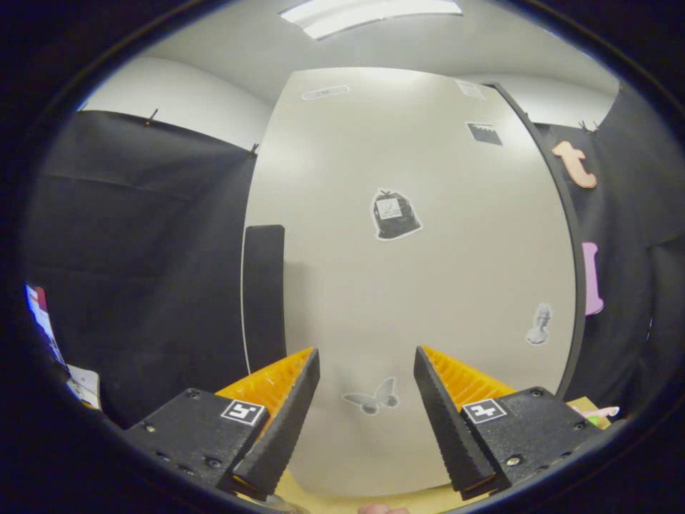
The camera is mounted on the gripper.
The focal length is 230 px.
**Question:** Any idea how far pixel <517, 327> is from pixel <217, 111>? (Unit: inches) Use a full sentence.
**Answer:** The distance of pixel <517, 327> from pixel <217, 111> is about 78.5 in.

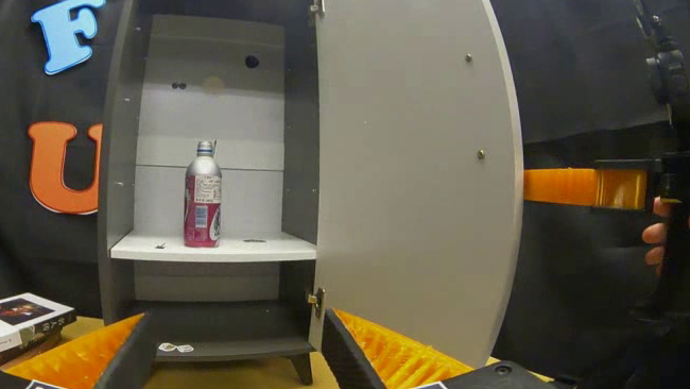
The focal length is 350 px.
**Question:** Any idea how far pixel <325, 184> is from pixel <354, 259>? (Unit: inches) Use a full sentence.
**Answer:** The distance of pixel <325, 184> from pixel <354, 259> is about 6.0 in.

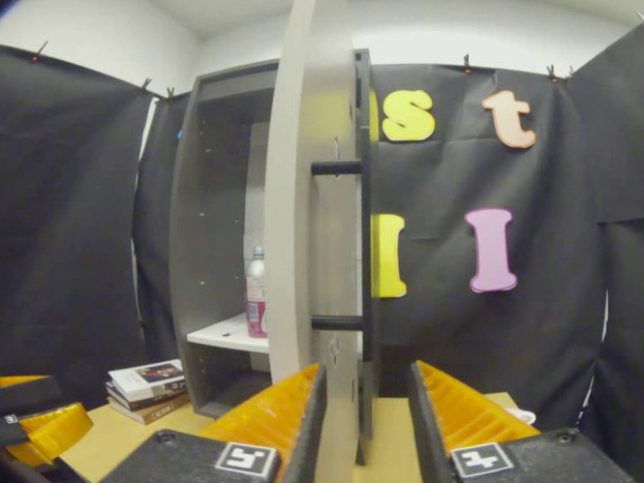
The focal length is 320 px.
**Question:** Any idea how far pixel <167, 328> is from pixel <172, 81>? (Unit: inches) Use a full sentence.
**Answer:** The distance of pixel <167, 328> from pixel <172, 81> is about 62.2 in.

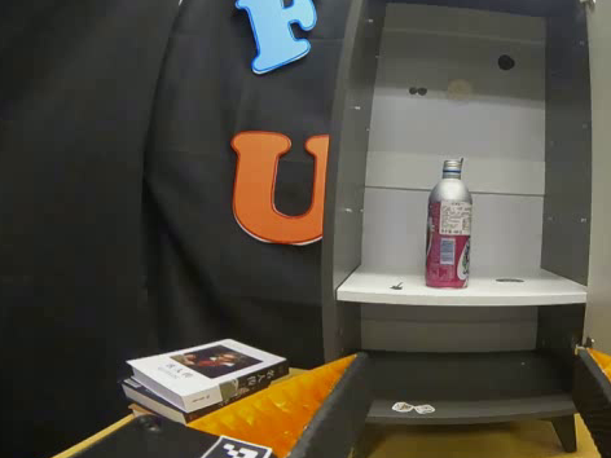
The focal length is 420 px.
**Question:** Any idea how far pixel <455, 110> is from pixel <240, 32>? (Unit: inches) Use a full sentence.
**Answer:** The distance of pixel <455, 110> from pixel <240, 32> is about 27.4 in.

